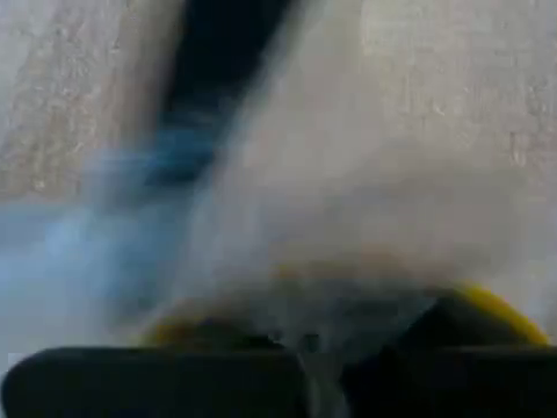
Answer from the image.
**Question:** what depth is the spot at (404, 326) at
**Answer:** around 6.4 cm

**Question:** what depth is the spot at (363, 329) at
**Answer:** around 6.5 cm

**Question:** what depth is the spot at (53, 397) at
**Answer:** around 3.4 cm

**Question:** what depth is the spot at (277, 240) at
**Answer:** around 17.4 cm

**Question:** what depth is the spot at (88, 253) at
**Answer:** around 17.3 cm

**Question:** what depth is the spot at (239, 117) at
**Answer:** around 18.3 cm

